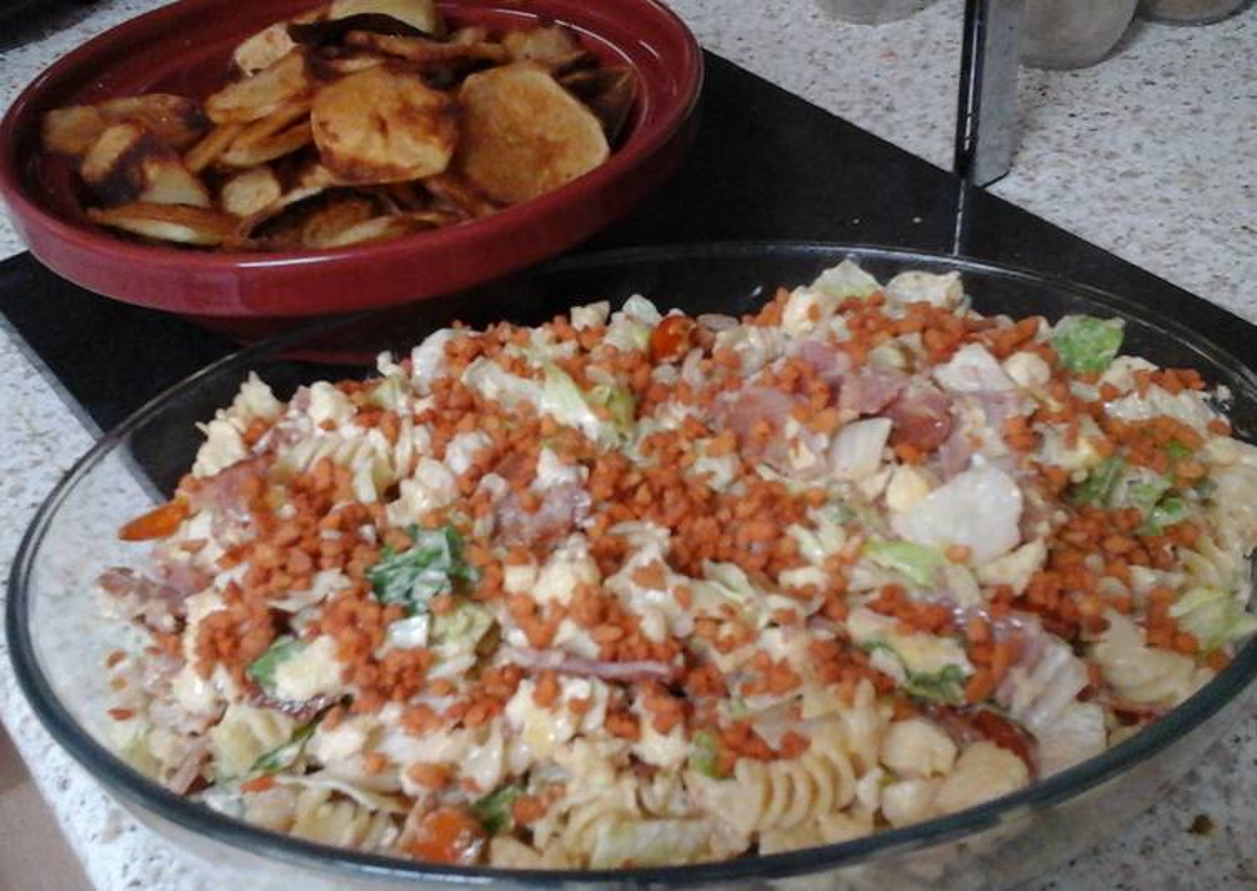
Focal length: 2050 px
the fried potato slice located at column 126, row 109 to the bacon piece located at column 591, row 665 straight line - 33.4 centimeters
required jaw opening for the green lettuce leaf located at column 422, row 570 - 2.4 centimeters
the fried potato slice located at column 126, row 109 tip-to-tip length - 5.7 centimeters
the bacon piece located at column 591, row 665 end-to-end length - 4.1 centimeters
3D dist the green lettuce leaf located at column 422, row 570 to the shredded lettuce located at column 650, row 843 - 9.4 centimeters
